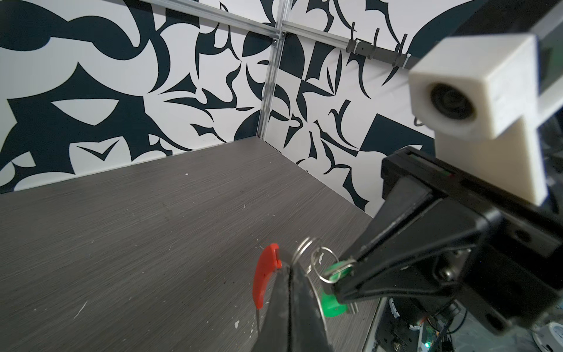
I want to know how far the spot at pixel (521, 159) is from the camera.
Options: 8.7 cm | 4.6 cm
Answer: 8.7 cm
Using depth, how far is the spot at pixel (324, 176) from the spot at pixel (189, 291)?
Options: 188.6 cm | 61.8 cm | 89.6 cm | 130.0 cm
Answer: 61.8 cm
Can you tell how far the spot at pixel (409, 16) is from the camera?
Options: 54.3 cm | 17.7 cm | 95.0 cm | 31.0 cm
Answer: 54.3 cm
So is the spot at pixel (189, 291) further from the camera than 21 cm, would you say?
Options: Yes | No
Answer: Yes
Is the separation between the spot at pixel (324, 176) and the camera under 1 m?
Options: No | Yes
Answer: Yes
